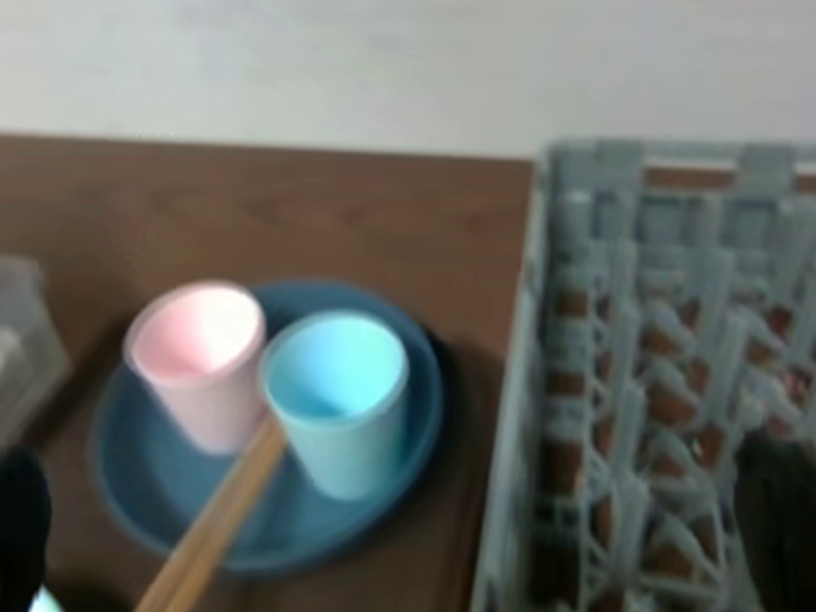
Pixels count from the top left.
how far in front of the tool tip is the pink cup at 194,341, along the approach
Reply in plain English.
Counting only the direction the gripper points, the pink cup at 194,341 is ahead of the jaw tips by 29 centimetres.
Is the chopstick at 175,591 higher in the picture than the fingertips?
No.
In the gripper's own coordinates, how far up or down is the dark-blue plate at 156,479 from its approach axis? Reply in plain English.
In the tool frame, the vertical correction needed to align with the dark-blue plate at 156,479 is 23 centimetres down.
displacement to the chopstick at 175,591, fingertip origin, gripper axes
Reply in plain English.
In the end effector's own frame, reaching the chopstick at 175,591 takes a move of 9 centimetres to the left, 20 centimetres down and 15 centimetres forward.
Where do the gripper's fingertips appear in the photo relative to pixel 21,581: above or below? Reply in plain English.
In the photo, the gripper's fingertips are above pixel 21,581.
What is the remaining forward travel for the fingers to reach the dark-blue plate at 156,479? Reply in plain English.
The remaining forward travel before the fingers are even with the dark-blue plate at 156,479 is 25 centimetres.
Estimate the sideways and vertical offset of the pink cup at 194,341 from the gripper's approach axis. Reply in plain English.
Aligning the claw with the pink cup at 194,341 in the gripper frame takes 11 centimetres to the left and 16 centimetres down.
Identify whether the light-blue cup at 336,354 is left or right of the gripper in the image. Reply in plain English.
In this image, the light-blue cup at 336,354 sits on the gripper's left.
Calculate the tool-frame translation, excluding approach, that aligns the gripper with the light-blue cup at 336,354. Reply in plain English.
To line the gripper up with the light-blue cup at 336,354 in its own frame, it should move 2 centimetres to the left and 15 centimetres down.
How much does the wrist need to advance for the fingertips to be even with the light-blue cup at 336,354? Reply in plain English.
Along the gripper's pointing direction, the light-blue cup at 336,354 lies ahead of the fingertips by 26 centimetres.
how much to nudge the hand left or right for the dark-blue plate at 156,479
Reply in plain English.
The arm's lateral step to align the jaws with the dark-blue plate at 156,479 is 13 centimetres to the left.
